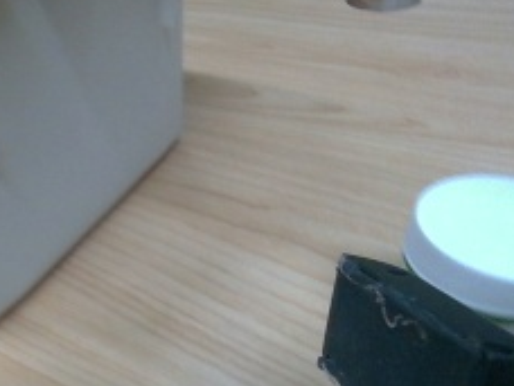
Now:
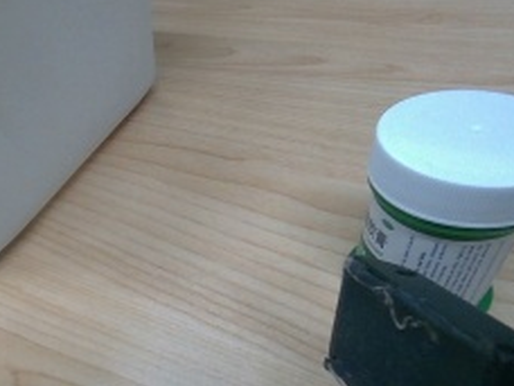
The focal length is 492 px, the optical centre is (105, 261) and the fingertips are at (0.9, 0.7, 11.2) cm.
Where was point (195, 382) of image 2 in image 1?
out of view
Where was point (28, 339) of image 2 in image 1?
[60, 383]
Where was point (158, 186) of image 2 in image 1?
[186, 230]
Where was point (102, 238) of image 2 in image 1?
[130, 280]
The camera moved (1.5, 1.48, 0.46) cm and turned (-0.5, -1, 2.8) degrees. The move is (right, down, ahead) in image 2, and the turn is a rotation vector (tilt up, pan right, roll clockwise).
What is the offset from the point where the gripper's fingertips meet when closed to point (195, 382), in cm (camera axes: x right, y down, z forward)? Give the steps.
Match in image 1: out of view, so can't triangulate
Depth ≈ 14.3 cm
Right of the camera = (x − centre x) × depth / focal length = (195 − 105) × 14.3 / 492 = 2.6 cm
Down from the camera = (y − centre y) × depth / focal length = (382 − 261) × 14.3 / 492 = 3.5 cm
Offset = (right, down, depth) − fingertips = (2.6, 3.5, 14.3) − (0.9, 0.7, 11.2) = (1.7, 2.8, 3.1) cm
Between the fingers? no
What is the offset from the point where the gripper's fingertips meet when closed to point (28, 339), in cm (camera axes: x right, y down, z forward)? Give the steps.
Match in image 1: (60, 383)
Lens distortion: small
Without the rotation = (60, 383) rotated by (0.5, 1, -2.8) degrees = (75, 380)
Disparity in x = 75 − 28 = 47 px
Pixels from centre = 75 − 105 = -30 px
Depth = (focal length × move right − pixels from centre × move ahead) / disparity = (492 × 1.5 − (-30) × 0.46) / 47 = (738 − (-13.8)) / 47 = 751.8 / 47 = 16.0 cm
Right of the camera = (x − centre x) × depth / focal length = (28 − 105) × 16.0 / 492 = -2.5 cm
Down from the camera = (y − centre y) × depth / focal length = (339 − 261) × 16.0 / 492 = 2.5 cm
Offset = (right, down, depth) − fingertips = (-2.5, 2.5, 16.0) − (0.9, 0.7, 11.2) = (-3.4, 1.8, 4.8) cm
Between the fingers? no
